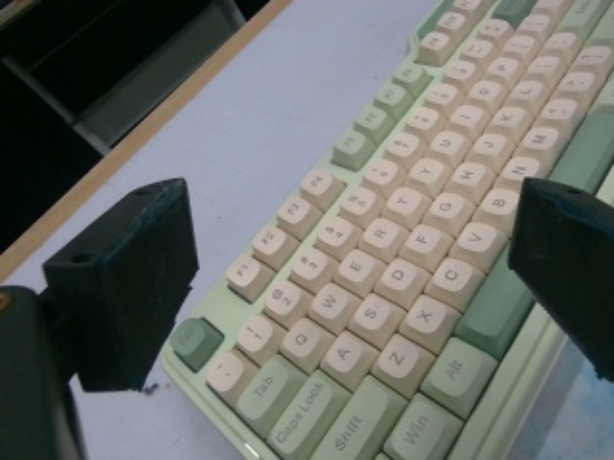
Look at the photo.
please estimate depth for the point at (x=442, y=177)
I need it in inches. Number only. 7
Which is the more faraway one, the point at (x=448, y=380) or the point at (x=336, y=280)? point at (x=336, y=280)
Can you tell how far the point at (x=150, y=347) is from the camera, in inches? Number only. 3
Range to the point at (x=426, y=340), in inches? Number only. 6
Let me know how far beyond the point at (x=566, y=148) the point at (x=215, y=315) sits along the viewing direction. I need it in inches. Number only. 1
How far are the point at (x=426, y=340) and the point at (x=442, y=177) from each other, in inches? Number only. 3
